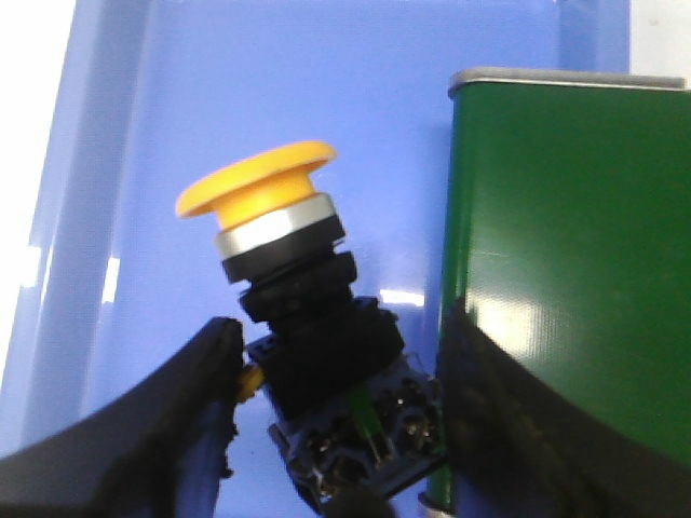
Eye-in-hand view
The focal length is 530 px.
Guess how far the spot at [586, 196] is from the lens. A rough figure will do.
19 cm
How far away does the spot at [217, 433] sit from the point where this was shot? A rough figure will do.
10 cm
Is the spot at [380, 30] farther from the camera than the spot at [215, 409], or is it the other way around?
The spot at [380, 30]
